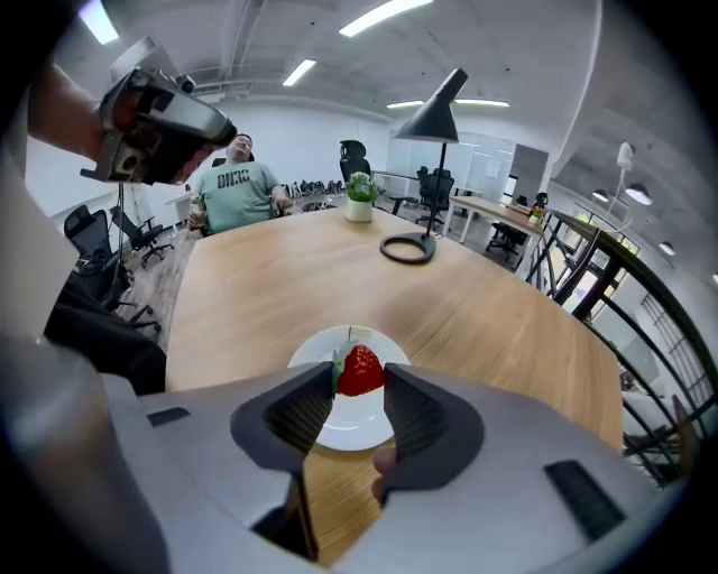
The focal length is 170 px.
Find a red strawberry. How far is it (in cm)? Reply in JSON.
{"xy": [362, 376], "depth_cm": 8.4}
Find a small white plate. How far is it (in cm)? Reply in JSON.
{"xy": [357, 423], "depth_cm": 14.8}
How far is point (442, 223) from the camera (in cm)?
299.4
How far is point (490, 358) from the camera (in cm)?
21.2
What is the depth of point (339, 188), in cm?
537.6
